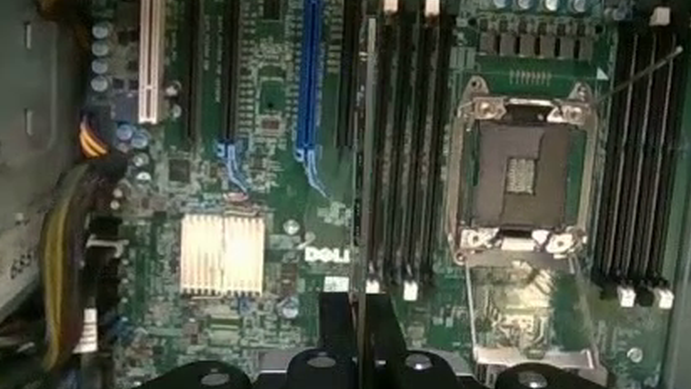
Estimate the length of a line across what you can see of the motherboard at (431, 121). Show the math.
Physical size: about 31.4 cm
Edge pixels: (85, 115), (689, 127)
Apparent size = sqrt((689 - 85)^2 + (127 - 115)^2) = 604 px
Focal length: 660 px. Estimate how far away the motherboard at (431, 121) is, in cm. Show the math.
Depth = focal length * physical size / apparent size = 660 * 31.4 / 604 = 34.3 cm
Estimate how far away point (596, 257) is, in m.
0.357
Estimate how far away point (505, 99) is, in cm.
34.3
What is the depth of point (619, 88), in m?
0.345
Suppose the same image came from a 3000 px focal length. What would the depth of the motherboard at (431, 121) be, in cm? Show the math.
Depth = focal length * physical size / apparent size = 3000 * 31.4 / 604 = 156.0 cm
